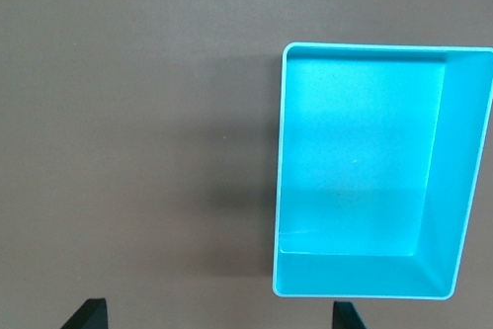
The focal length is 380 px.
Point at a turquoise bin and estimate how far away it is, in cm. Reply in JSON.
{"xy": [383, 123], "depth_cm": 54.0}
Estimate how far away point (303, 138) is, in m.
0.548
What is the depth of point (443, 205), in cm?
52.2
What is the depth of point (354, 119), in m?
0.539
